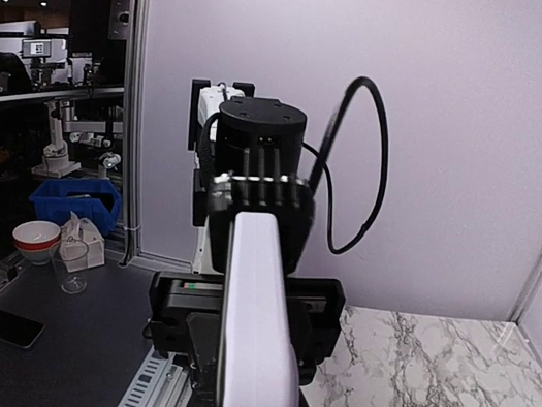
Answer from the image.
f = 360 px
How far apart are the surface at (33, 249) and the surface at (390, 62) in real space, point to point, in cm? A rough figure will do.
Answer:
about 85 centimeters
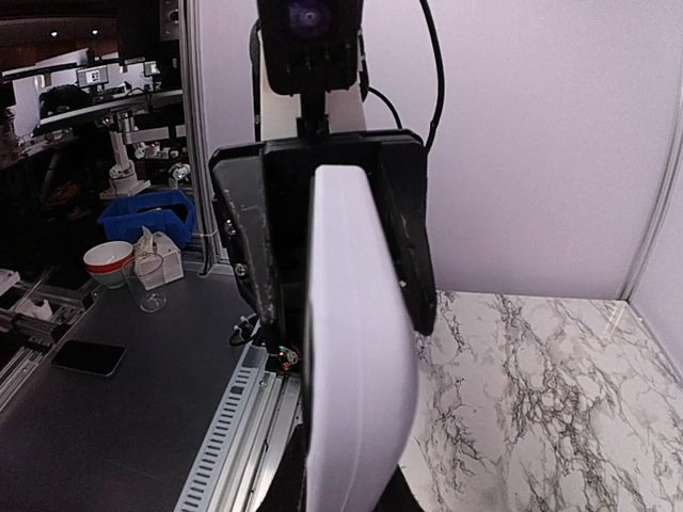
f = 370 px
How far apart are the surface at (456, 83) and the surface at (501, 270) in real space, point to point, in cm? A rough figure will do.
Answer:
about 41 centimeters
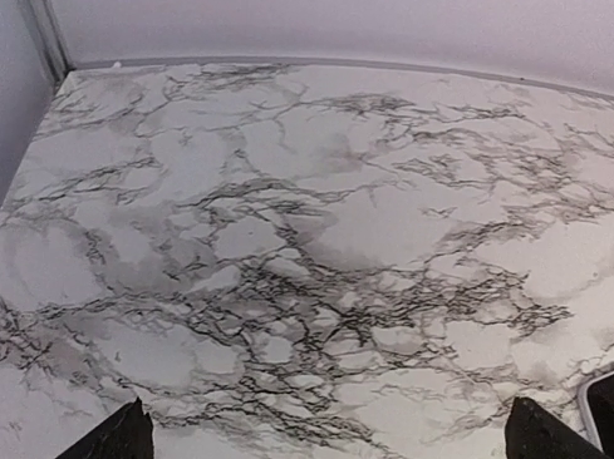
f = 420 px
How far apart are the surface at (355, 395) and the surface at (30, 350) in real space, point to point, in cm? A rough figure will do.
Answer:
about 26 centimeters
